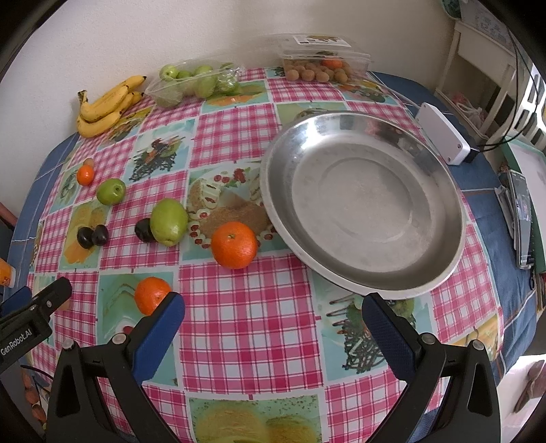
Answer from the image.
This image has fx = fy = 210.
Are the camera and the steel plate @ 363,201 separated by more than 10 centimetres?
yes

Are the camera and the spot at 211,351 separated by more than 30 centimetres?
no

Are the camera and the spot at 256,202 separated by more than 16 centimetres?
yes

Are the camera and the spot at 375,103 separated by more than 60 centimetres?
no

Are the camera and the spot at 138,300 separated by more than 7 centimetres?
yes

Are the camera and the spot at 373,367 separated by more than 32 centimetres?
no

